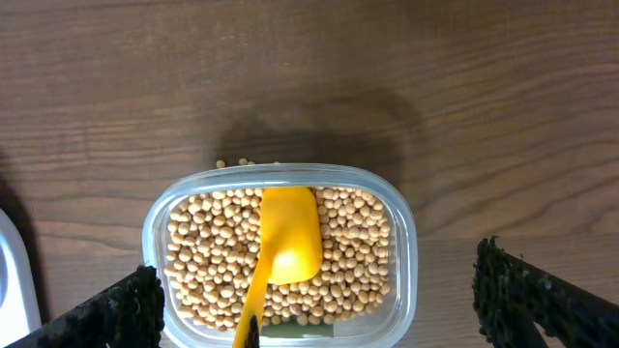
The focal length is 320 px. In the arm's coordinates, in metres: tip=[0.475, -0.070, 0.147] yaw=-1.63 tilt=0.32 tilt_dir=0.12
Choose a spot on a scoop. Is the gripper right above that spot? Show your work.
Scoop: pixel (291, 241)
Spot straight below the gripper: (316, 209)
Error right in the picture ≈ -0.014 m
Error up in the picture ≈ -0.015 m
Picture right, in the arm's axes = (cos(yaw), sin(yaw)) = (cos(-1.63), sin(-1.63)) = (-0.059, -0.998)
Picture up, in the arm's axes = (-sin(yaw), cos(yaw)) = (0.998, -0.059)
Move = error right × picture right + error up × picture up = -0.014 × (-0.059, -0.998) + (-0.015) × (0.998, -0.059) = (-0.014, 0.015) m
Goal = tip + move = (0.475, -0.070) + (-0.014, 0.015) = (0.461, -0.055) m
Length of the move = √((-0.014)² + 0.015²) = 0.021 m
Lined up (within 0.02 m)? 0.021 ≥ 0.02, so no
